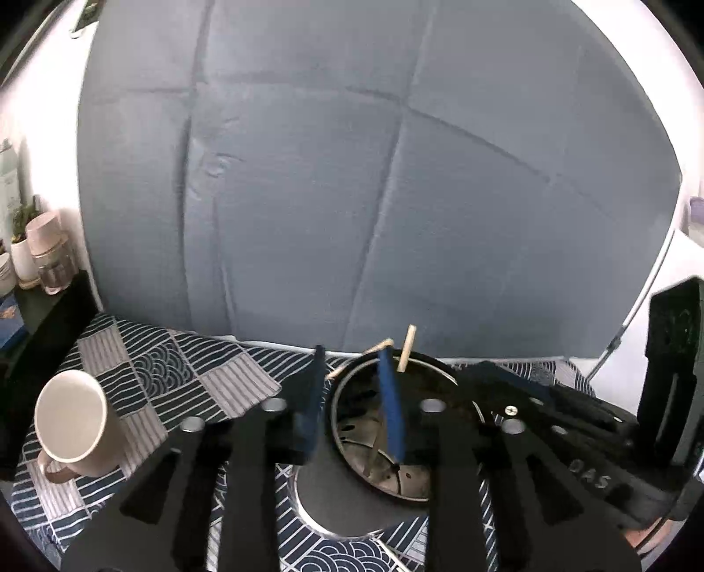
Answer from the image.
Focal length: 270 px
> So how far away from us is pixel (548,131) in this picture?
Close to 20.3 centimetres.
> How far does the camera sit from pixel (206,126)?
I'd say 18.9 centimetres.
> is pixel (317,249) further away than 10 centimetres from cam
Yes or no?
yes
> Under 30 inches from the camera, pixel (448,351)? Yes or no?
yes
